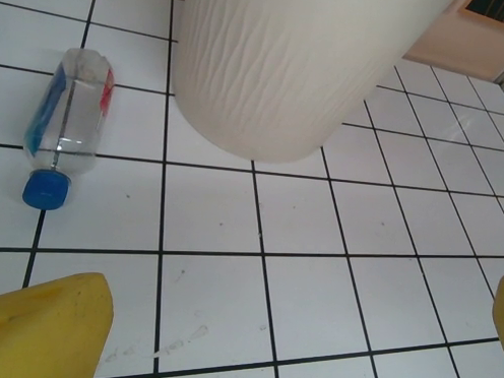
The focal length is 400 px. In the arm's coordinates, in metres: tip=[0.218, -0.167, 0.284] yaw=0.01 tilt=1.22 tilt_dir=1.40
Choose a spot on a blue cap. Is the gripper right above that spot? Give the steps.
Blue cap: pixel (47, 191)
Where the gripper would land: below the image
Error right in the image: about -0.112 m
Error up in the image: about 0.147 m
Image right, in the arm's axes = (cos(yaw), sin(yaw)) = (cos(0.01), sin(0.01)) = (1.000, 0.010)
Image up, in the arm's axes = (-sin(yaw), cos(yaw)) = (-0.010, 1.000)
Move = error right * image right + error up * image up = -0.112 * (1.000, 0.010) + 0.147 * (-0.010, 1.000) = (-0.113, 0.146) m
New position = tip + move = (0.218, -0.167) + (-0.113, 0.146) = (0.105, -0.021) m
Length of the move = sqrt((-0.113)^2 + 0.146^2) = 0.185 m
Lined up (within 0.02 m)? 0.185 >= 0.02, so no
